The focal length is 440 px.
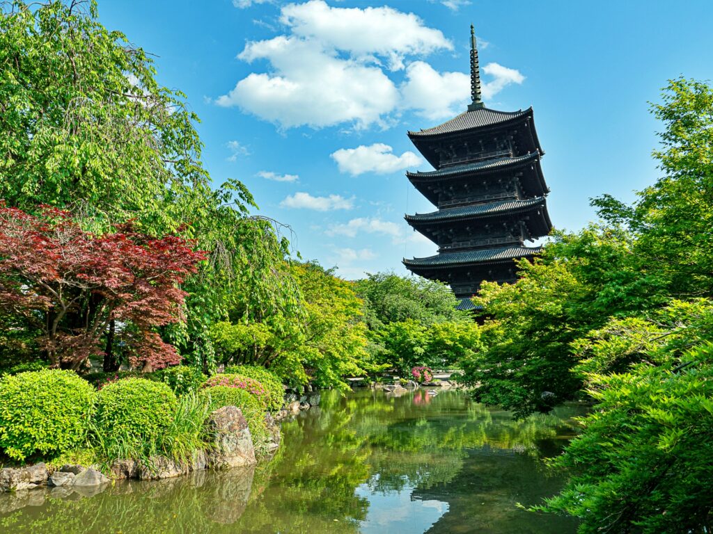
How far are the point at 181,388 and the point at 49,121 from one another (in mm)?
5554

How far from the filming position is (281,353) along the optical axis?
12.4 meters

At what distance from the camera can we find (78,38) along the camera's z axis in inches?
320

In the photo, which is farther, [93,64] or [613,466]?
[93,64]

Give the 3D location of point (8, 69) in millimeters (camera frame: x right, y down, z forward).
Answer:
(-6250, -3560, 7930)

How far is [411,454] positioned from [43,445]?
6154 mm

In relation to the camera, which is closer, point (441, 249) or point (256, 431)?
point (256, 431)

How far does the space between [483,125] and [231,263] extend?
20.8m

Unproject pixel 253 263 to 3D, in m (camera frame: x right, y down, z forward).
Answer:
(-2.23, -0.07, 9.51)

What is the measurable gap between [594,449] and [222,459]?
668 cm

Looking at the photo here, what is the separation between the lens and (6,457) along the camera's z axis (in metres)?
6.40

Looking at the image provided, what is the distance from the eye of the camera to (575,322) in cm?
728

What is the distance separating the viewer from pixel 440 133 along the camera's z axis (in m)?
26.9

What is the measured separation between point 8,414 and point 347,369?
1077cm

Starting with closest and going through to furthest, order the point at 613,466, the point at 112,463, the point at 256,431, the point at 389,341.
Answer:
the point at 613,466, the point at 112,463, the point at 256,431, the point at 389,341

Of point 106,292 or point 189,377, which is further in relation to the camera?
point 189,377

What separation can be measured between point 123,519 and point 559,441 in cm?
870

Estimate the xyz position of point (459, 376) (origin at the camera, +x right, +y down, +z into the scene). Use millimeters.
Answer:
(2425, 2572, 10352)

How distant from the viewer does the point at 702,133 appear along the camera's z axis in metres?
6.42

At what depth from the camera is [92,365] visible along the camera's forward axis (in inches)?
488

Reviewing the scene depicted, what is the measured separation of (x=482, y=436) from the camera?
1056 cm

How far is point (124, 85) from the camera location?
377 inches

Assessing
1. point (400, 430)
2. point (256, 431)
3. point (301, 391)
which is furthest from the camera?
point (301, 391)
